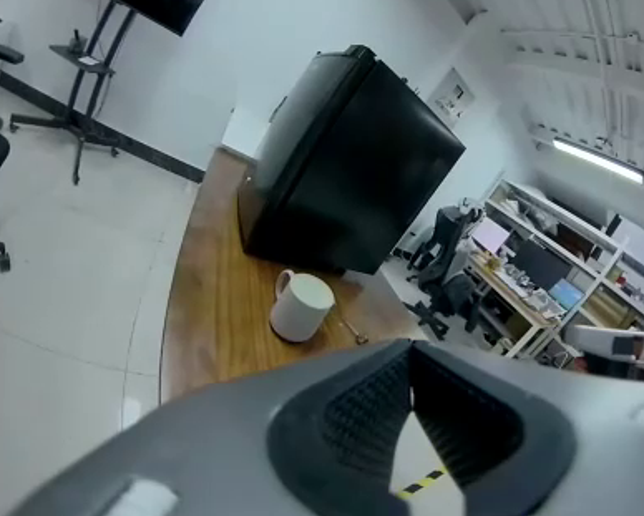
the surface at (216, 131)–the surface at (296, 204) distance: 183.4 cm.
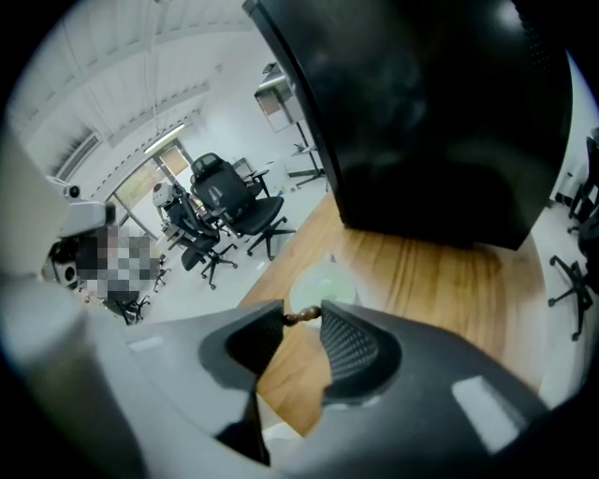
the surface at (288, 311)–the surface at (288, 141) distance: 269.7 cm.
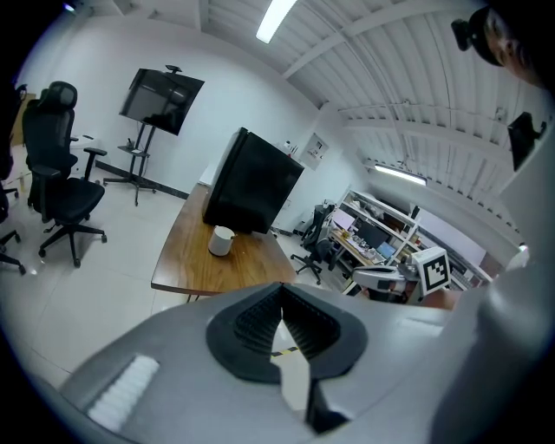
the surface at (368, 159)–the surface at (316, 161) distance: 203.1 cm.
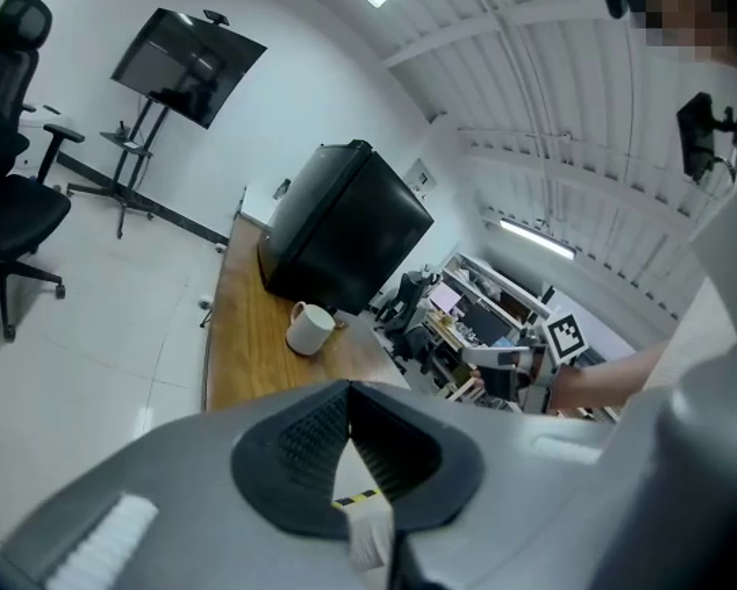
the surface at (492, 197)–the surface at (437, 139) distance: 162.2 cm.
